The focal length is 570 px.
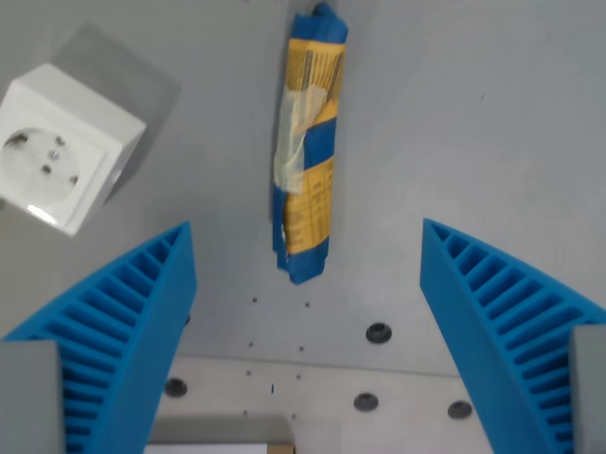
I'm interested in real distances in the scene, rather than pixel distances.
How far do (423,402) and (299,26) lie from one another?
0.927 ft

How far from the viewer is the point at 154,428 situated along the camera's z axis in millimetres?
438

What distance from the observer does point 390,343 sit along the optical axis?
0.405 meters

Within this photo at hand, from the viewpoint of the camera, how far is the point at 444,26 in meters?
0.318

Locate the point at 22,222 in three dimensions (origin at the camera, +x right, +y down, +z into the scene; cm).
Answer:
(-18.0, -0.6, 36.6)

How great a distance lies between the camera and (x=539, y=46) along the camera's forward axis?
32.3 centimetres

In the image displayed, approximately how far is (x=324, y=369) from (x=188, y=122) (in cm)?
19.9

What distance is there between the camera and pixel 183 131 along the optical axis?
0.341 m

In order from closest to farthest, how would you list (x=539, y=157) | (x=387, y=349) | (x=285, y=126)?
1. (x=285, y=126)
2. (x=539, y=157)
3. (x=387, y=349)

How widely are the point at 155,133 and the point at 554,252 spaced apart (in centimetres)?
26.3

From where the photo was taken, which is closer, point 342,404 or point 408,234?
point 408,234

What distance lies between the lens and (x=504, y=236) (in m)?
0.371

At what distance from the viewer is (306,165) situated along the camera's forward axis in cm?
31.7

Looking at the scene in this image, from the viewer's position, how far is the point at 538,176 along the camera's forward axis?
1.162 ft

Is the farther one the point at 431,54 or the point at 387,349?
the point at 387,349

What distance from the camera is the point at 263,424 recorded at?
0.435 metres

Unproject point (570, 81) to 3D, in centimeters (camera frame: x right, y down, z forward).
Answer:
(15.1, -8.7, 33.0)

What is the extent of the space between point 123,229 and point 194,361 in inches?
4.35

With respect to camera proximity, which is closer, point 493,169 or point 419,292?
point 493,169

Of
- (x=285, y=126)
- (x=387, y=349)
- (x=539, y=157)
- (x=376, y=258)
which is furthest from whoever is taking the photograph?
(x=387, y=349)

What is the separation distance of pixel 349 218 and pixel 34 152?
186mm

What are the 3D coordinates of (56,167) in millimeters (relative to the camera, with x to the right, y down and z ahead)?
(-136, -35, 315)

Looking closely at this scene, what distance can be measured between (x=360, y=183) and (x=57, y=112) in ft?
0.571
